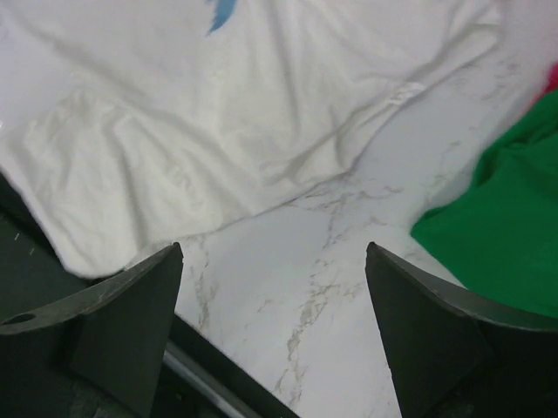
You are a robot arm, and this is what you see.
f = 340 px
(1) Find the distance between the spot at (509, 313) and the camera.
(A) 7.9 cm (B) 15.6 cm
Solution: (A)
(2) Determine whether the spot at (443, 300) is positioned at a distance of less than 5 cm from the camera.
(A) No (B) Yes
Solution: (A)
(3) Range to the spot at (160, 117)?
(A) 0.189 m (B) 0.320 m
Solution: (B)
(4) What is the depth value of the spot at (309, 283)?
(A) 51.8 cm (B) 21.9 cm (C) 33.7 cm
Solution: (C)
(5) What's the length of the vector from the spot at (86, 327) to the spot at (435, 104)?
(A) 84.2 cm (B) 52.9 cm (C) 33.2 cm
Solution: (C)
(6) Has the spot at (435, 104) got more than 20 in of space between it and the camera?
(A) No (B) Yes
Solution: (A)
